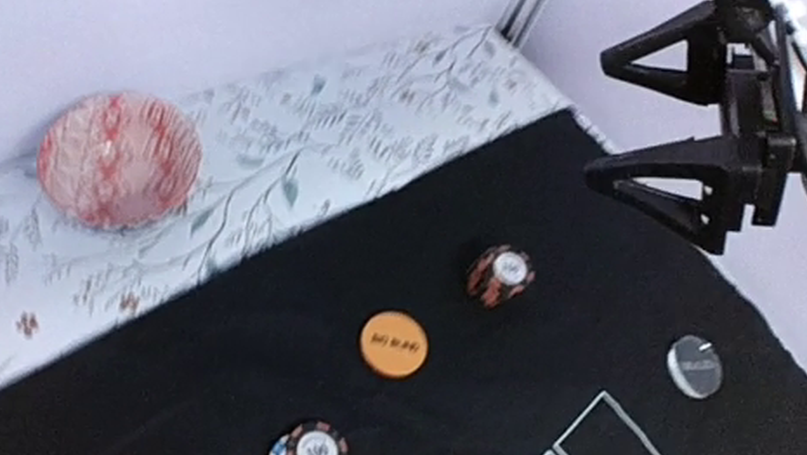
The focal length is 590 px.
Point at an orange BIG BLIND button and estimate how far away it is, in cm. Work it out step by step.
Position in the image: (393, 339)
Opposite edges: (361, 344), (427, 344)
Size in the image = 427 − 361 = 66 px
Actual size ≈ 4.9 cm
Depth = focal length × actual size / size in the image = 590 × 4.9 / 66 = 43.8 cm
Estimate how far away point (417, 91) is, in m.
0.592
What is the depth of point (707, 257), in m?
0.600
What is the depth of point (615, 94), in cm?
69.2
